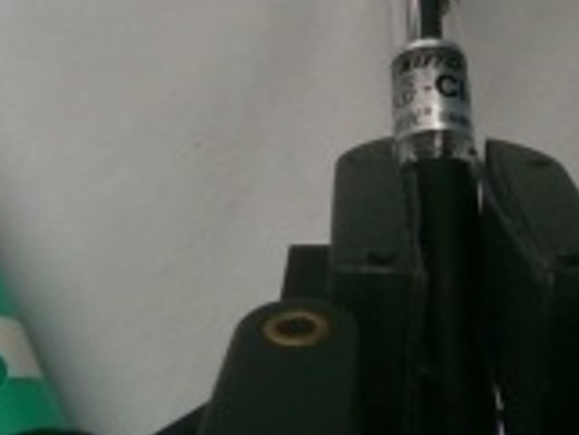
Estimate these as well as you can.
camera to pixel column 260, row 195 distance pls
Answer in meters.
Its depth is about 0.172 meters.
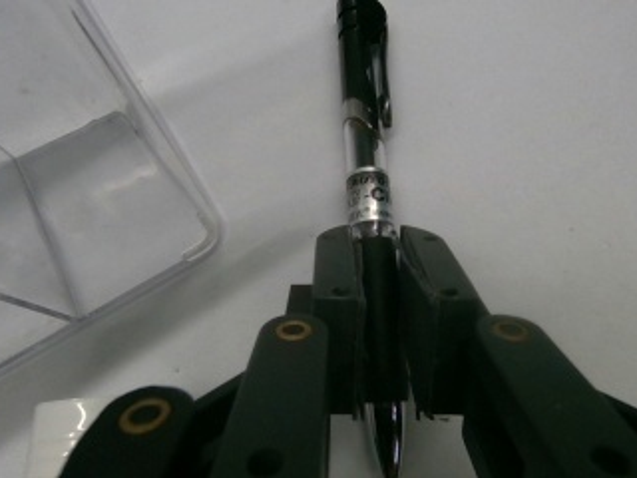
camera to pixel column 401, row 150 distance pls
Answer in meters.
Its depth is about 0.128 meters.
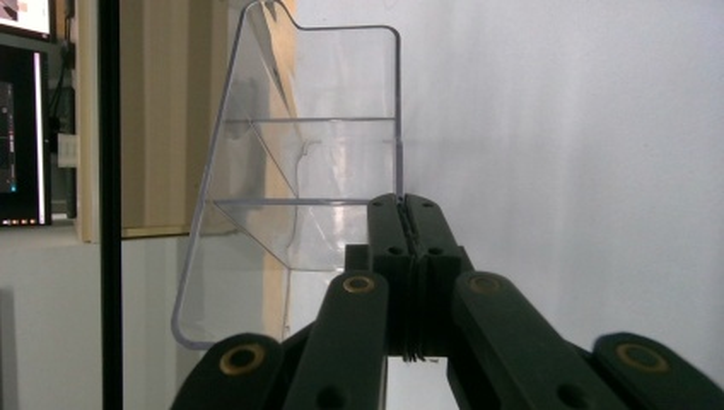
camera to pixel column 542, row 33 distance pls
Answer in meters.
Its depth is about 0.159 meters.
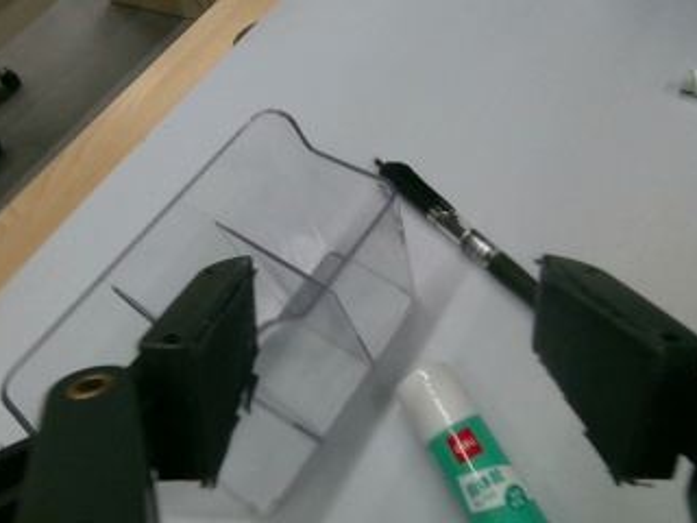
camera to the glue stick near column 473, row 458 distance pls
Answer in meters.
Its depth is about 0.172 meters.
